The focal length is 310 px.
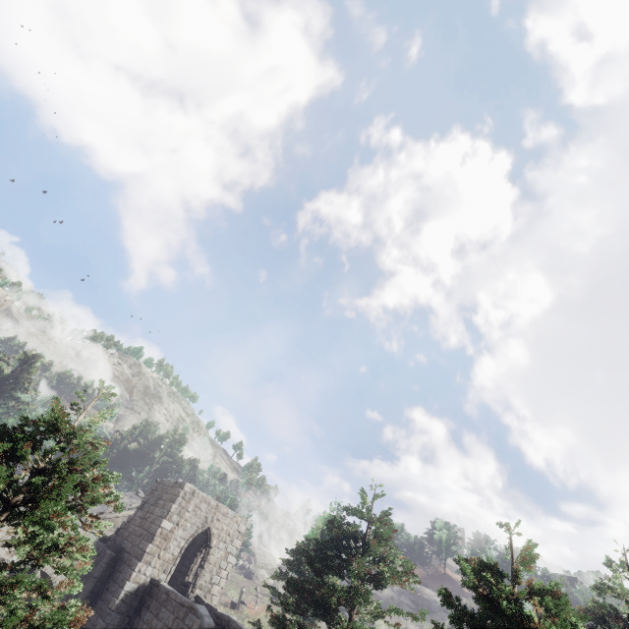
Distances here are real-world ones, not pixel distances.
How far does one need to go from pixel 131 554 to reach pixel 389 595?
61560mm

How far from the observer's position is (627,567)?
13805mm

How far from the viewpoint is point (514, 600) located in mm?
8055

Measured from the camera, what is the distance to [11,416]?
36344mm

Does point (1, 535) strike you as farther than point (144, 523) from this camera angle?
No

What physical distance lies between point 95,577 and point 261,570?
53.8 meters

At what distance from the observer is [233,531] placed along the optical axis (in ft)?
69.4

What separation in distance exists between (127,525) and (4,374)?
28.7m

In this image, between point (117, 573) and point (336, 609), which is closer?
point (336, 609)

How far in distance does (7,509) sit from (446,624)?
68.5m

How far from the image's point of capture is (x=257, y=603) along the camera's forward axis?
39.6 metres

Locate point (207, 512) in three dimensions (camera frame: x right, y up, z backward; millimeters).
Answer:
(-6871, -12761, -20266)

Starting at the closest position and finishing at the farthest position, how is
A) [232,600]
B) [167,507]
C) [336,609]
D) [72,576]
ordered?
1. [72,576]
2. [336,609]
3. [167,507]
4. [232,600]

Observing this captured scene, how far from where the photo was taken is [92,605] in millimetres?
16875

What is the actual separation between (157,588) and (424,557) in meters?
86.0

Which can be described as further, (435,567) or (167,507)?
(435,567)

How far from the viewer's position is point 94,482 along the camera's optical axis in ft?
26.8

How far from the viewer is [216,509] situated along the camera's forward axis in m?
20.7

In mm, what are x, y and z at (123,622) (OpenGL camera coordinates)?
(-9682, -15606, -15930)

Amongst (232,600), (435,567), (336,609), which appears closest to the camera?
(336,609)

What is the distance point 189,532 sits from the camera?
19.2 metres

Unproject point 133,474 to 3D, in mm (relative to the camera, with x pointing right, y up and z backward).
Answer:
(-41873, -36880, -72625)

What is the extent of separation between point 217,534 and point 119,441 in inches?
1492
